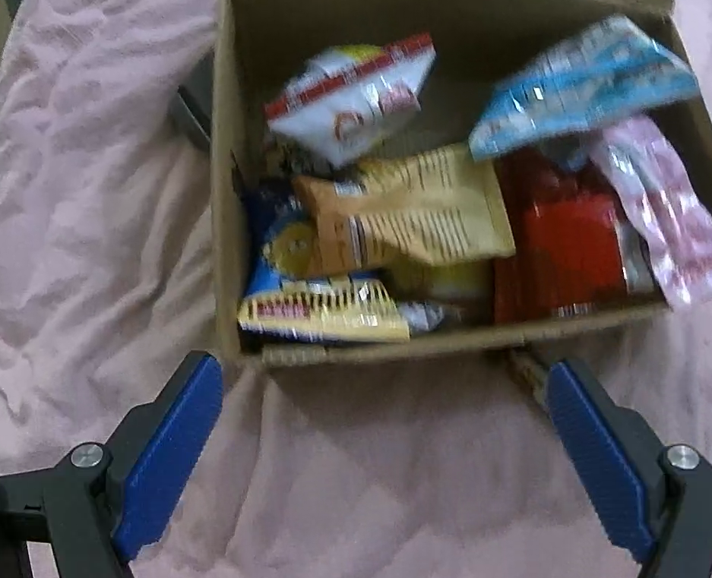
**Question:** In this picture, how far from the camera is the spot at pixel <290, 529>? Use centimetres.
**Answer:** 21.1 centimetres from the camera.

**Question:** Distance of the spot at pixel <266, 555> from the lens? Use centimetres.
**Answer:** 20.4 centimetres or so.

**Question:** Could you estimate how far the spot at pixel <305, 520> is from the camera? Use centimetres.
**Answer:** That's 21.4 centimetres.

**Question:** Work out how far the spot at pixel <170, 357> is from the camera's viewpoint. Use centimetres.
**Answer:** Roughly 24.6 centimetres.

